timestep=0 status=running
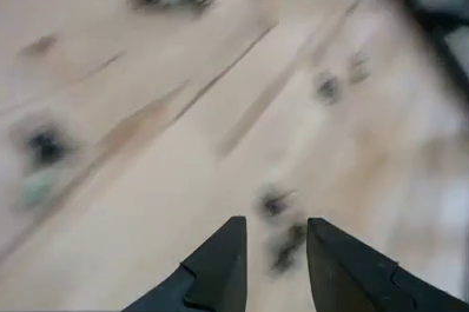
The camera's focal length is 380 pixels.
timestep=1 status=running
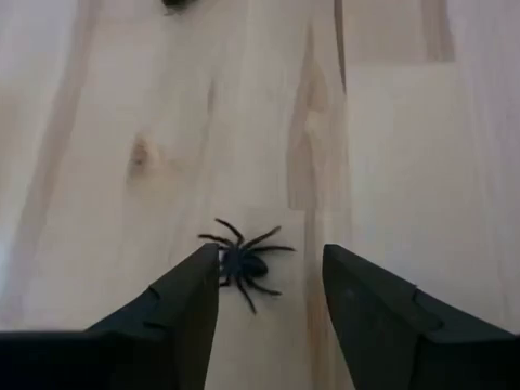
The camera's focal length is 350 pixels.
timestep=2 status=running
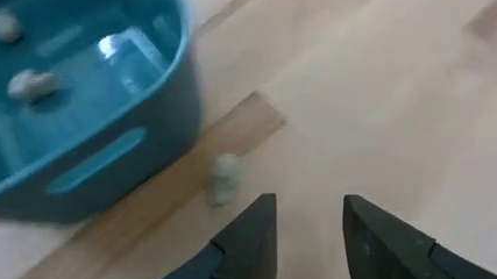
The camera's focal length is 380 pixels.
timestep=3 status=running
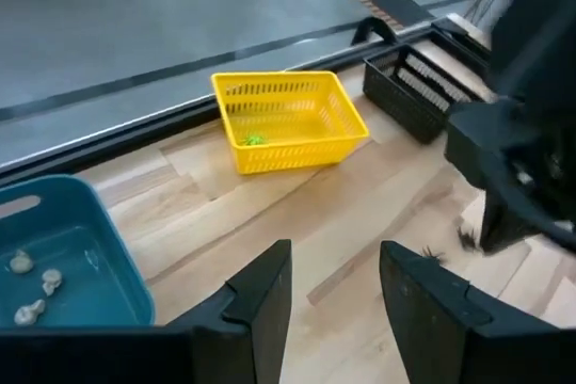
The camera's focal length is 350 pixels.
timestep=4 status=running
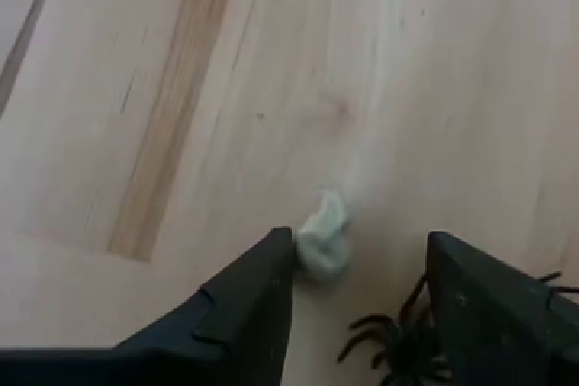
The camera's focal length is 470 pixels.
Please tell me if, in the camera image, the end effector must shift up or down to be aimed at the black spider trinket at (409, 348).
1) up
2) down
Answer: 2) down
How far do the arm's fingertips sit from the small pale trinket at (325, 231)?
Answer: 1.0 cm.
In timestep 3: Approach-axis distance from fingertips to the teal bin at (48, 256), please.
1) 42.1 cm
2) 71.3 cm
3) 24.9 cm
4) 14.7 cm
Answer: 4) 14.7 cm
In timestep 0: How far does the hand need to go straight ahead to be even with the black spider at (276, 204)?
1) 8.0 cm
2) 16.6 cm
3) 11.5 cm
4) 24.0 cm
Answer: 2) 16.6 cm
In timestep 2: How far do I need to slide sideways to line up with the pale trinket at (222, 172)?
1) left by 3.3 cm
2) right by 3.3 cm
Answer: 1) left by 3.3 cm
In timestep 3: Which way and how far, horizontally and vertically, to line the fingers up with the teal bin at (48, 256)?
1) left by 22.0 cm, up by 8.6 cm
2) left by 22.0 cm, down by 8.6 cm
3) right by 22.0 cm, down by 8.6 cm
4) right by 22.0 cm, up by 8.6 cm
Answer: 2) left by 22.0 cm, down by 8.6 cm
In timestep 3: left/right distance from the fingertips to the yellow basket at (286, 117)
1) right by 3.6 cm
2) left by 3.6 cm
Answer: 2) left by 3.6 cm
